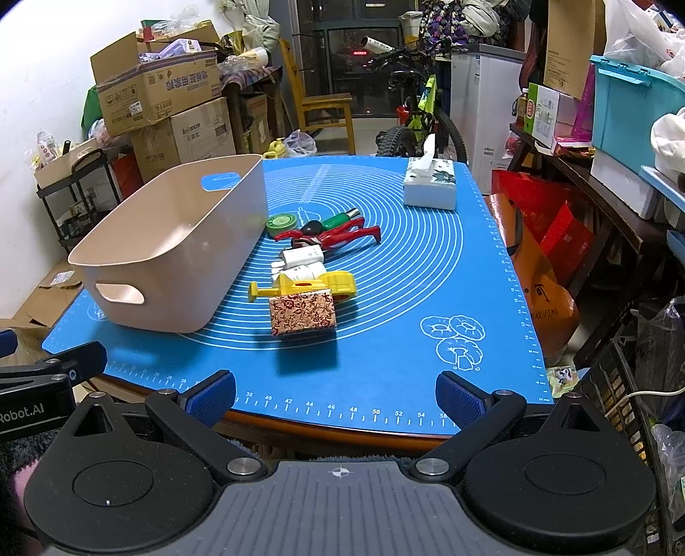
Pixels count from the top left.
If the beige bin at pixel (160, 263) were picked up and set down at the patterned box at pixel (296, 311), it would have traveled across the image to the right.
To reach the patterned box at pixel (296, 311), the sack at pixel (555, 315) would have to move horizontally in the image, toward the left.
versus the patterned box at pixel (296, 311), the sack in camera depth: farther
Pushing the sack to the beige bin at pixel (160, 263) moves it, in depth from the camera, closer
